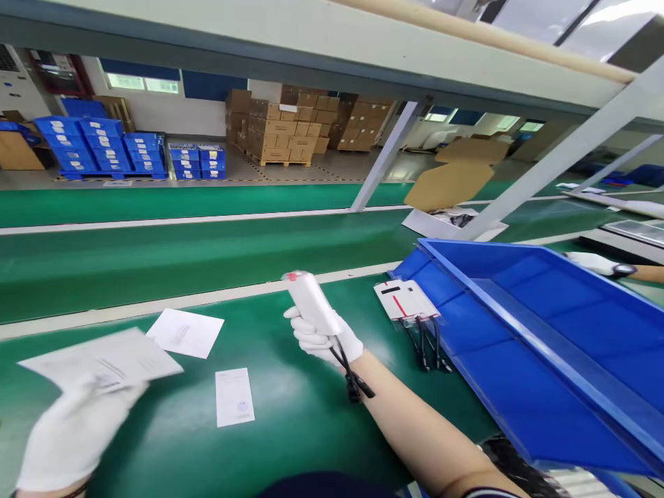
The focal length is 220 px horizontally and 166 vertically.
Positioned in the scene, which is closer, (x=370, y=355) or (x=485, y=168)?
(x=370, y=355)

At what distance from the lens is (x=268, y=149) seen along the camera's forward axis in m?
3.35

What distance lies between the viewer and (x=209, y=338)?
369 mm

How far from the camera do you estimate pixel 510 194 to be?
68.4cm

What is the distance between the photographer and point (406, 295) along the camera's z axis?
1.956 ft

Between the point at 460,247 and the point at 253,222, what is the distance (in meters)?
0.61

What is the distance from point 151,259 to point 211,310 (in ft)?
0.89

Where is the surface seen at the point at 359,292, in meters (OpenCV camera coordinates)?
(0.064, 0.152, 0.626)

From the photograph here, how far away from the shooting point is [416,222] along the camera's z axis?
102.3cm

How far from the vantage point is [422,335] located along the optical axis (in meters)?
0.54

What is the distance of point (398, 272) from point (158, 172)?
3.22 metres

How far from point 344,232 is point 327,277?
1.283ft

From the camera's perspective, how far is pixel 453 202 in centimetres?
109.2

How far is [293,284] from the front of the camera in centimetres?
34.9

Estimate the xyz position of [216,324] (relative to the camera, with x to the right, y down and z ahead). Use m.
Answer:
(-0.230, 0.208, 0.396)

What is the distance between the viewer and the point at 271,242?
28.43 inches

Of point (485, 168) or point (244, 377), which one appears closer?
point (244, 377)

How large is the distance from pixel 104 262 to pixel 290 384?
1.869ft

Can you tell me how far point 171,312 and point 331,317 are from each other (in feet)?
1.09

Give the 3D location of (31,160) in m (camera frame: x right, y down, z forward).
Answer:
(-3.254, -1.342, 1.493)
